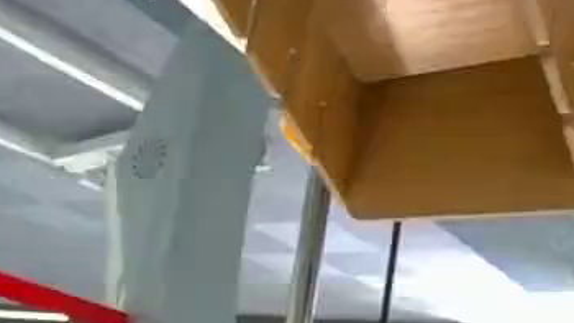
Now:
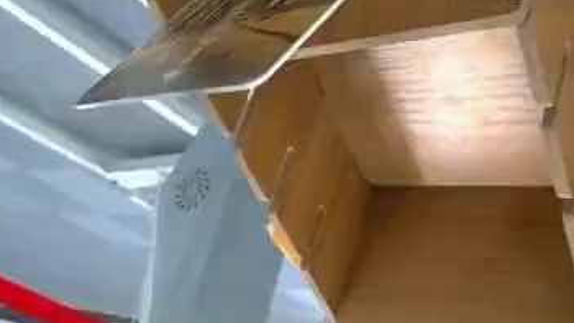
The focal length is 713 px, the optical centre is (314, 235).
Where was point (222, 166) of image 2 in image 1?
[180, 127]
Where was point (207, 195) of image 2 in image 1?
[165, 162]
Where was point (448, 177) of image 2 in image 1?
[429, 65]
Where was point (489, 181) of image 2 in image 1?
[467, 62]
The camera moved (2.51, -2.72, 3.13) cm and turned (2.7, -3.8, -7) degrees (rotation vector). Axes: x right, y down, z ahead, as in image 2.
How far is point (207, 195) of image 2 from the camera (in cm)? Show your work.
Same point in image 1: (165, 162)
Lens distortion: small
Corrected for the turn = (165, 162) rotated by (-2.7, 3.8, 7) degrees = (222, 182)
Disparity in x = 222 - 207 = 15 px
Pixels from centre = 222 - 314 = -92 px
Depth = (focal length × move right - pixels from centre × move ahead) / disparity = (713 × 2.51 - (-92) × 3.13) / 15 = (1789.63 - (-287.96)) / 15 = 2077.59 / 15 = 138.5 cm
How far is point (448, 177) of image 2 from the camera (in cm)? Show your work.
Same point in image 1: (429, 65)
Lens distortion: small
Corrected for the turn = (429, 65) rotated by (-2.7, 3.8, 7) degrees = (495, 116)
Disparity in y = 116 - 177 = -61 px
Pixels from centre = 116 - 235 = -119 px
Depth = (focal length × move down - pixels from centre × move ahead) / disparity = (713 × (-2.72) - (-119) × 3.13) / (-61) = (-1939.36 - (-372.47)) / (-61) = -1566.89 / (-61) = 25.7 cm
